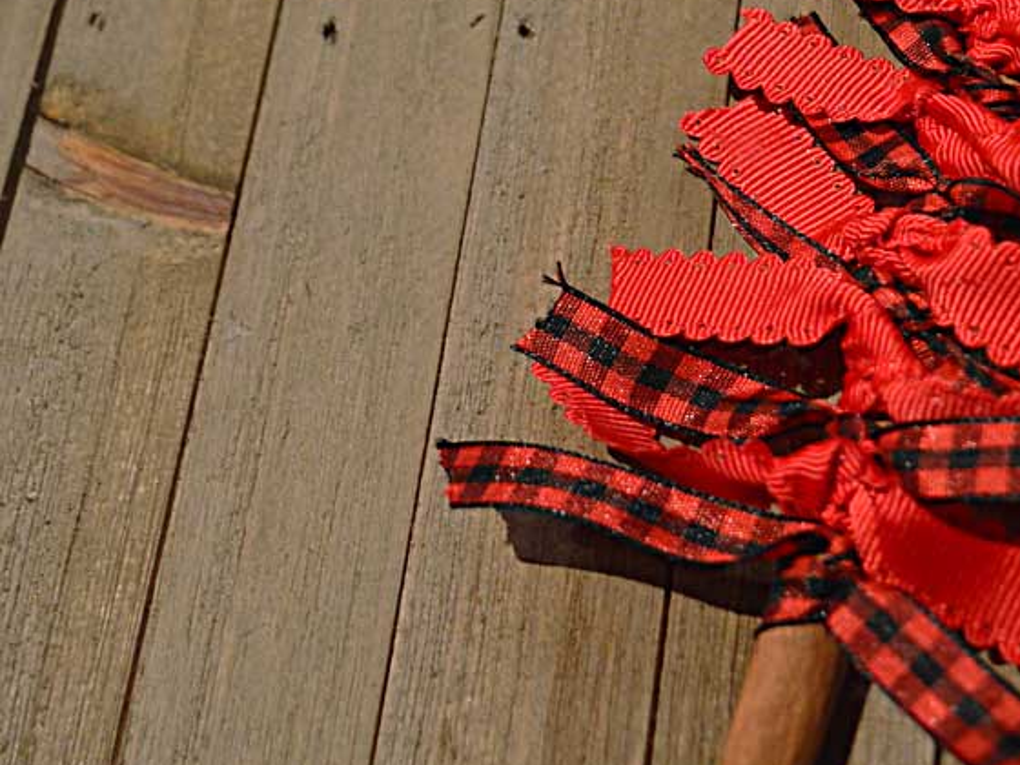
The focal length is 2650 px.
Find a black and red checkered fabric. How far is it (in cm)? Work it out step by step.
Pixel: (616, 503)
Endpoints: (441, 458), (820, 541)
Size in the image = sqrt((820 - 441)^2 + (541 - 458)^2) = 388 px
Actual size ≈ 4.2 cm
Distance = focal length * actual size / size in the image = 2650 * 4.2 / 388 = 28.7 cm
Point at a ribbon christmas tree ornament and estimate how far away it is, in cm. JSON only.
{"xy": [929, 275], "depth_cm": 28.4}
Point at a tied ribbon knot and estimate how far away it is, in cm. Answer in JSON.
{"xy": [846, 494], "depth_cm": 27.7}
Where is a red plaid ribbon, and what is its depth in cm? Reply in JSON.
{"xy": [798, 594], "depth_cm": 27.7}
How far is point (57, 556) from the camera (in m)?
0.304
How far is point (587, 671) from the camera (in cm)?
28.8
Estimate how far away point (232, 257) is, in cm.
31.6
